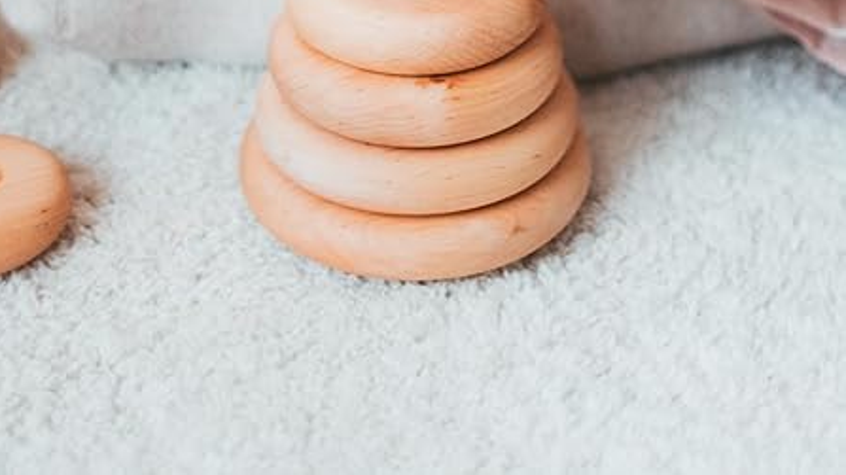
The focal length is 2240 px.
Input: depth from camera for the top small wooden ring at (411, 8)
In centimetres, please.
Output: 67.4 cm
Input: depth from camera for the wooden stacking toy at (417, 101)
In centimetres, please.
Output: 67.0 cm
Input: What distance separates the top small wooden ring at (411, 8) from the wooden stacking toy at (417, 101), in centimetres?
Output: 2.8 cm
